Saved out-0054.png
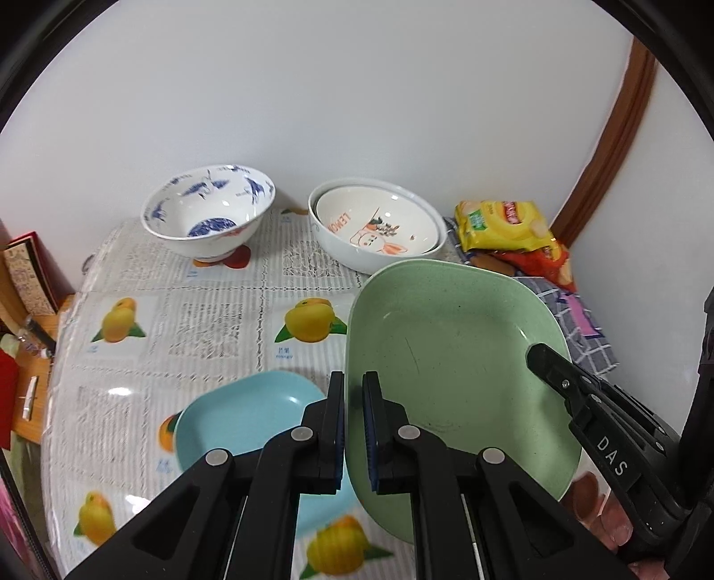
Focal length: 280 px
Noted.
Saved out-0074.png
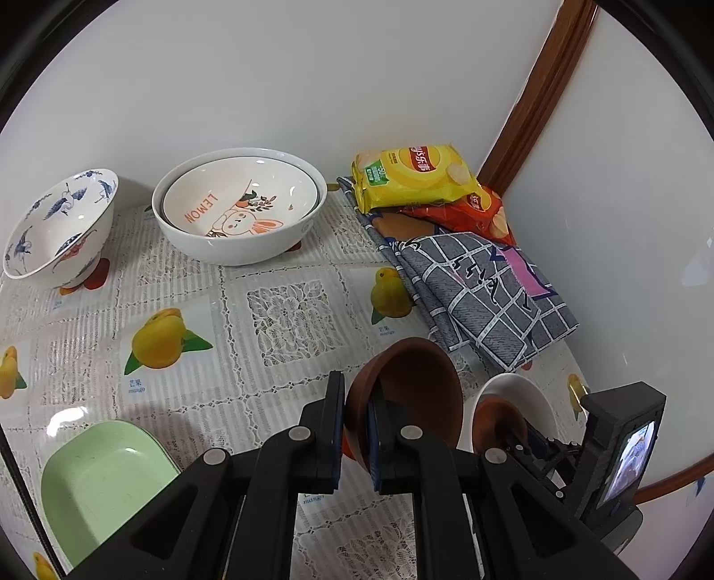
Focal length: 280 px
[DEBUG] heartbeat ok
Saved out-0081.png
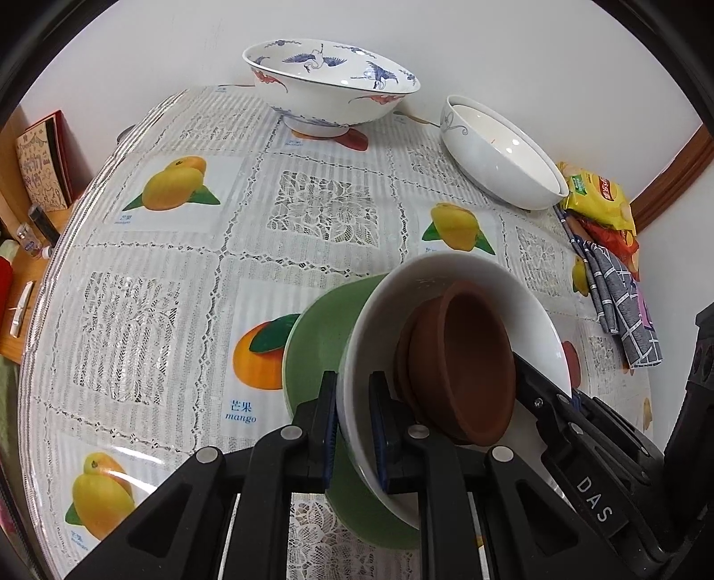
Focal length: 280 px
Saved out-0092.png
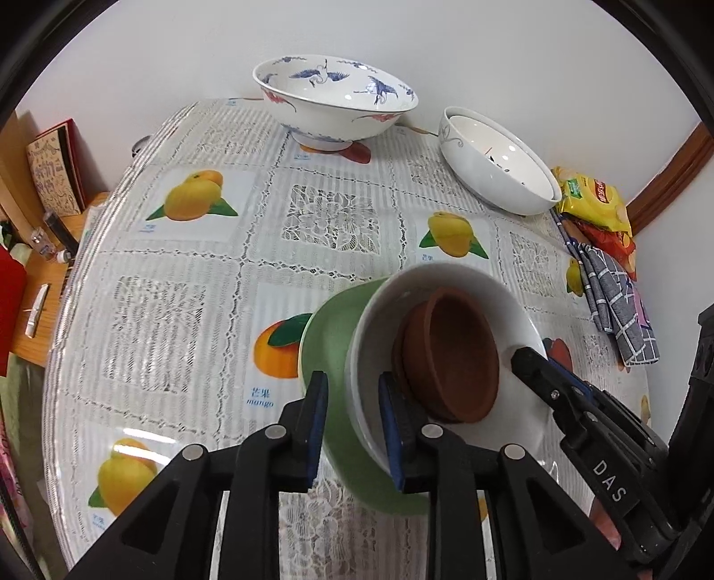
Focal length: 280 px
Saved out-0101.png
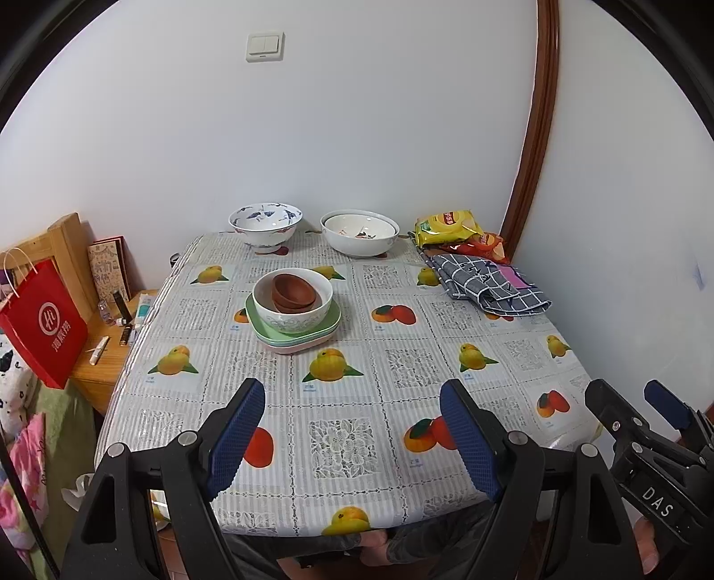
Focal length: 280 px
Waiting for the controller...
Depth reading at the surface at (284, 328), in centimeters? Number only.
37.9
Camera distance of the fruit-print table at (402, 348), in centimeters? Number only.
44.1
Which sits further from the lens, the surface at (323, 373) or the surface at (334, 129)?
surface at (334, 129)
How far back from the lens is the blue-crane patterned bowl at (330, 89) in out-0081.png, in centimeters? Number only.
15.7
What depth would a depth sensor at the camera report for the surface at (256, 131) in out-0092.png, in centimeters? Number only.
25.5
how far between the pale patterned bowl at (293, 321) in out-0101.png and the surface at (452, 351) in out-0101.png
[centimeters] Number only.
26.9
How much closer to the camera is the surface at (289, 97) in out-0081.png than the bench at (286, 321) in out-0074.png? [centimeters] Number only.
8.1
